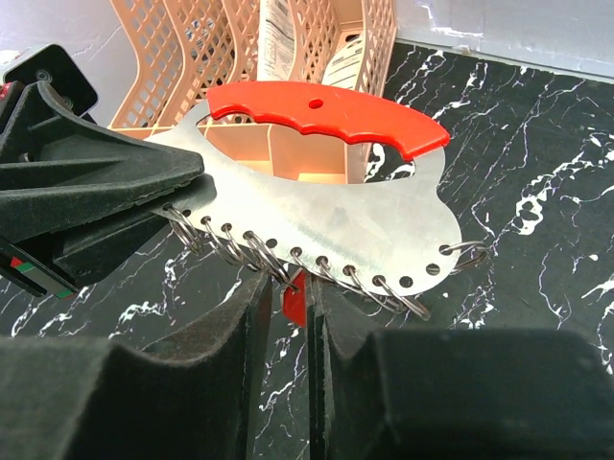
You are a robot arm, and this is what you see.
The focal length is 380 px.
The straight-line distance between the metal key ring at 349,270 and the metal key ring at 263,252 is 3.4 cm.
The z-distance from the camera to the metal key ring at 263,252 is 14.4 cm.
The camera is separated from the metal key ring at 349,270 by 13.7 cm.
